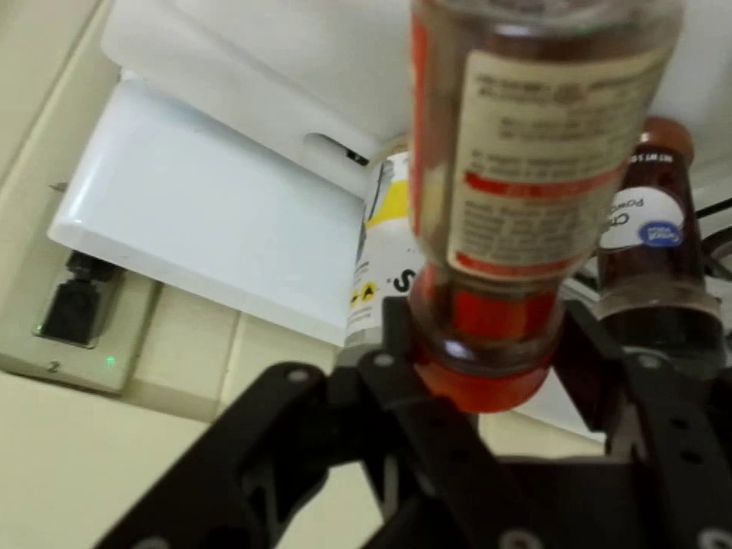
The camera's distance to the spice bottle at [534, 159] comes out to 3.7 inches.
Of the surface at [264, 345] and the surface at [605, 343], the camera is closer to the surface at [605, 343].
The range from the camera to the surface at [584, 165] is 3.8 inches.
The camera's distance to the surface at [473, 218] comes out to 4.3 inches.
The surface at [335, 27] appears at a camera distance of 9.4 inches.
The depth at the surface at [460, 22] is 3.4 inches.
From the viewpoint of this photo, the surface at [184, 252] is 13.1 inches away.
